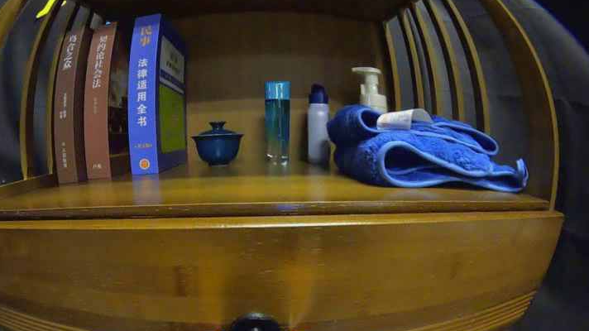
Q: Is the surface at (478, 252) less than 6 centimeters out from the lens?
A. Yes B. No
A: B
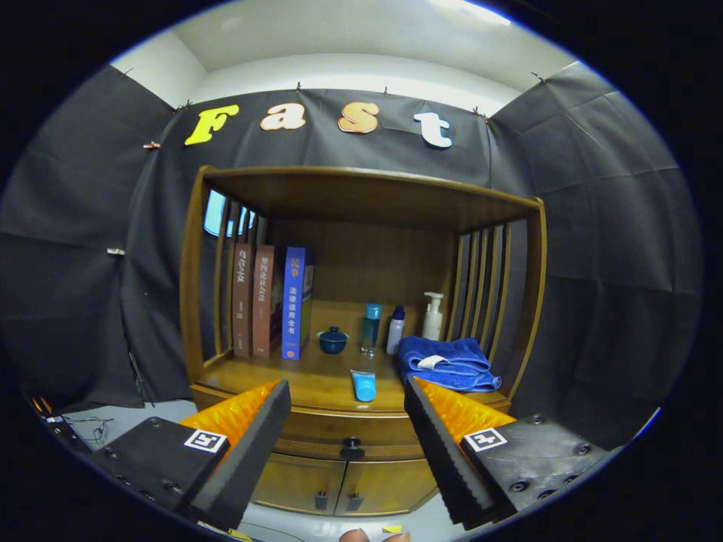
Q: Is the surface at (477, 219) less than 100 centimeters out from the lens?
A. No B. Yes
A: B
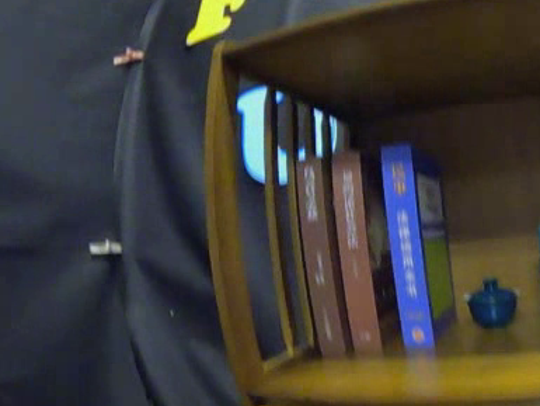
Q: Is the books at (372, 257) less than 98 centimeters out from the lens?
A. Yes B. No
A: A
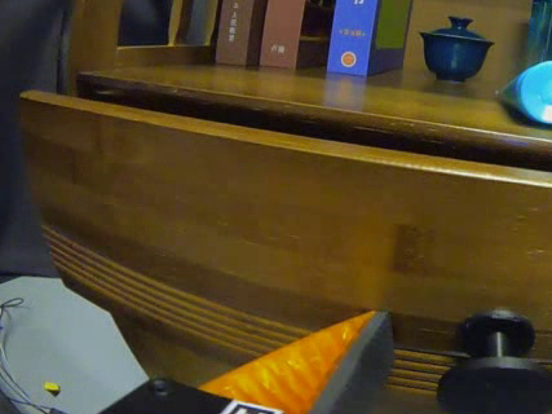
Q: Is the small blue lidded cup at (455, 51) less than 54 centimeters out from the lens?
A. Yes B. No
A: A
